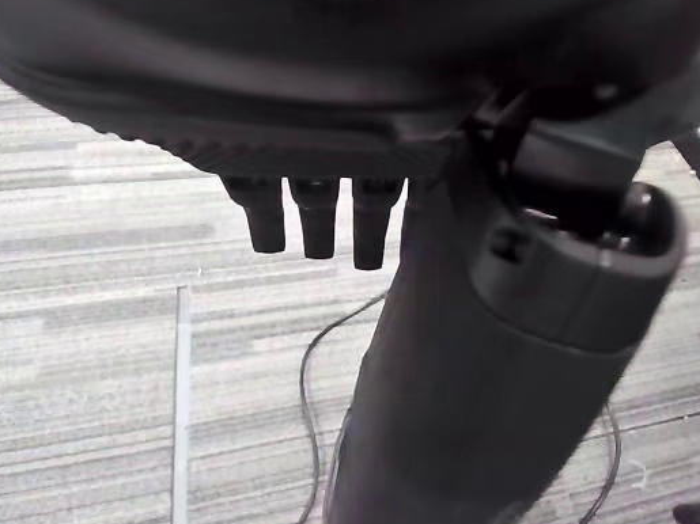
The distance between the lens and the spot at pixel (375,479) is 9.6 cm.
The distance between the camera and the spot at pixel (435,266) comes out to 7.0 cm.
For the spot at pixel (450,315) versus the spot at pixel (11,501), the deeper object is the spot at pixel (11,501).
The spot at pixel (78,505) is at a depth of 47.3 cm.
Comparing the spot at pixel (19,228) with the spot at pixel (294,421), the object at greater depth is the spot at pixel (19,228).
